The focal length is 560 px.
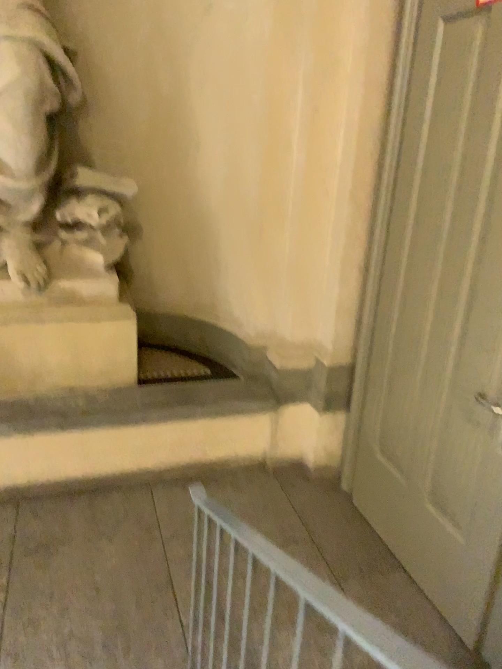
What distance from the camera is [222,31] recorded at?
325 cm

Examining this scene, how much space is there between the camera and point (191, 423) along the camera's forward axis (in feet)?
10.5

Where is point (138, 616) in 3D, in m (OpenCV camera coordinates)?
(-0.47, 1.19, 2.33)

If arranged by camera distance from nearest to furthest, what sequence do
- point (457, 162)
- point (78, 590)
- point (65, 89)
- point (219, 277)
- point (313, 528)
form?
point (457, 162) < point (78, 590) < point (65, 89) < point (313, 528) < point (219, 277)

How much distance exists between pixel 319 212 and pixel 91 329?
1.42m

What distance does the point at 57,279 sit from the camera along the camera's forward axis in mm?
3213

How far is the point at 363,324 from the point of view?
9.66ft

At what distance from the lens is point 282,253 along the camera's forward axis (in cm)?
324

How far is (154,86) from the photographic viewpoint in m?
3.54

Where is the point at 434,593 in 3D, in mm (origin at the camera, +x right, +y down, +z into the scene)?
(802, 1149, 2457)

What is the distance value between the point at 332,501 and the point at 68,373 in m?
1.67

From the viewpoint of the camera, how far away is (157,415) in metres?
3.09

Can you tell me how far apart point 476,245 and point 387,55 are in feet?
4.05

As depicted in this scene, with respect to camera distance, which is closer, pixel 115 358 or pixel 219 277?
pixel 115 358

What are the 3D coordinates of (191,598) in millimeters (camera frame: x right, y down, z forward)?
(-230, 1000, 2096)

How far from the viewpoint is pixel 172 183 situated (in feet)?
12.1

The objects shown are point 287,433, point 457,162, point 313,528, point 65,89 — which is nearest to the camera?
point 457,162

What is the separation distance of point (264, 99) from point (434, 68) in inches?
41.2

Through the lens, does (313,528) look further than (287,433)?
No

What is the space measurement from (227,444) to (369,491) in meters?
0.88

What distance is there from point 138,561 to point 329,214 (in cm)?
202

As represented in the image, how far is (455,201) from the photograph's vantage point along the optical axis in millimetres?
2211

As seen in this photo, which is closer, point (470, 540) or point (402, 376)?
point (470, 540)
